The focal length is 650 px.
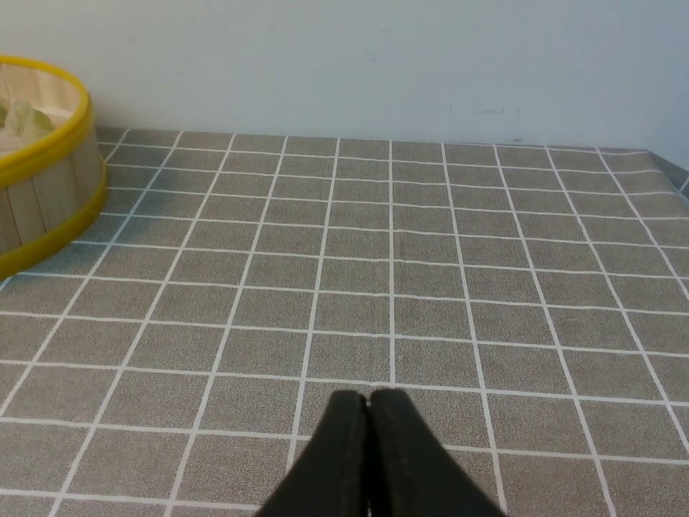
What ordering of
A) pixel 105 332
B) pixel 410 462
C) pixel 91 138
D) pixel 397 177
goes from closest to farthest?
1. pixel 410 462
2. pixel 105 332
3. pixel 91 138
4. pixel 397 177

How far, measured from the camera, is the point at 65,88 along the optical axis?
0.51 m

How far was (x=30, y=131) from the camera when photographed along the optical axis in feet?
1.61

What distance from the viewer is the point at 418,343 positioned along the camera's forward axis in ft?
1.23

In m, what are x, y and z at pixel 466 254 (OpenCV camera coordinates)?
(0.086, -0.003, 0.458)

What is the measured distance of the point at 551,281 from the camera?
1.423 feet

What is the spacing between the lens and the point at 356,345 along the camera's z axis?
0.37 metres

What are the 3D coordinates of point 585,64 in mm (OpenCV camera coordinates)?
(211, -170, 577)

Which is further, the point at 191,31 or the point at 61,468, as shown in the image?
the point at 191,31

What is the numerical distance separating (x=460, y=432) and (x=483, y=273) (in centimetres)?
14.5

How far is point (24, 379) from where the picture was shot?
1.118ft

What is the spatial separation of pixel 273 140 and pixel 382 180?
0.12 m

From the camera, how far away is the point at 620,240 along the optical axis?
1.581 ft

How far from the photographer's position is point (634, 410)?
33.8 centimetres

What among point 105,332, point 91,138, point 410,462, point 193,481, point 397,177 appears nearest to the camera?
point 410,462

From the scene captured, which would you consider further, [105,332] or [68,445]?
[105,332]

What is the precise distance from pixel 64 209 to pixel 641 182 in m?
0.46

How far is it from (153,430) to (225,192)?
249 millimetres

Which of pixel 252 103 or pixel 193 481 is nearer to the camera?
pixel 193 481

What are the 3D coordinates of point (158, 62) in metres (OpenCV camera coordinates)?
(-0.165, -0.174, 0.584)

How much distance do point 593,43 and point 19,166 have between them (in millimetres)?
462

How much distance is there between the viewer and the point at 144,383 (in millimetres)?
341

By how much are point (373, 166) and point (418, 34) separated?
118mm
